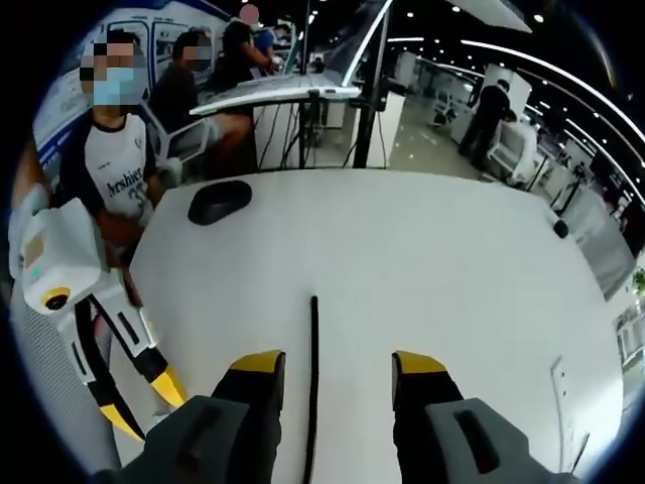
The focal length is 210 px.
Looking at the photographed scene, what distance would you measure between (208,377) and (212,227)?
0.635 ft

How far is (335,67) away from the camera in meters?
0.316

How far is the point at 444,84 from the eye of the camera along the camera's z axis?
9.772 feet

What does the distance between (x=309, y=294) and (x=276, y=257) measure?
0.061 meters

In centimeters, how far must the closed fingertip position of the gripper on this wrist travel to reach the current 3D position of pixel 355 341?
6.8

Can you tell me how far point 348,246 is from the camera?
0.259 metres

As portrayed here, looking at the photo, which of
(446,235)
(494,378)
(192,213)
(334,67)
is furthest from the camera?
(334,67)

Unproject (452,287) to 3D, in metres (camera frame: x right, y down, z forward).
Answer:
(0.149, 0.046, 0.232)

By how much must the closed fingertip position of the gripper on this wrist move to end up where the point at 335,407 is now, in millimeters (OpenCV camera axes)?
(-1, 71, 20)

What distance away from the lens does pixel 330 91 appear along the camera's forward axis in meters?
0.248

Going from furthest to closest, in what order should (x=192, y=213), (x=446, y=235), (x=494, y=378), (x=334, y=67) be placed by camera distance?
1. (x=334, y=67)
2. (x=446, y=235)
3. (x=192, y=213)
4. (x=494, y=378)

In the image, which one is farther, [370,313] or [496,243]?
[496,243]

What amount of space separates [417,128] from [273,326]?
3913mm

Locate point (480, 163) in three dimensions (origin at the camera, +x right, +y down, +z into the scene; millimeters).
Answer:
(2045, -1192, 2240)

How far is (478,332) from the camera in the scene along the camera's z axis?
0.638 ft

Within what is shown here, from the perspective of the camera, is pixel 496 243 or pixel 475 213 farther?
pixel 475 213

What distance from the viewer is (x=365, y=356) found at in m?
0.177

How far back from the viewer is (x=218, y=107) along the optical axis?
23.4cm

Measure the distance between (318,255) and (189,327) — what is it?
0.166m

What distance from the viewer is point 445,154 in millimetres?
2412

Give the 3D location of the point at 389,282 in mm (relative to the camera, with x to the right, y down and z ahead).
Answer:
(65, 36, 231)

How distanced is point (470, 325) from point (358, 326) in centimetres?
13.7

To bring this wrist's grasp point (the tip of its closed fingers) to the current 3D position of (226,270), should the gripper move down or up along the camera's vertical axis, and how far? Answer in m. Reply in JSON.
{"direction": "up", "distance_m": 0.039}

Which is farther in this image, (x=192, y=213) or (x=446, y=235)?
(x=446, y=235)

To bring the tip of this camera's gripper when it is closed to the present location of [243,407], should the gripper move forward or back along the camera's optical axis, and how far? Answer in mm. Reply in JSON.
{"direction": "back", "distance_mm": 72}

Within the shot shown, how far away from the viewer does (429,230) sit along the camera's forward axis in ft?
0.963

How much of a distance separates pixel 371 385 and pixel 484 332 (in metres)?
0.153
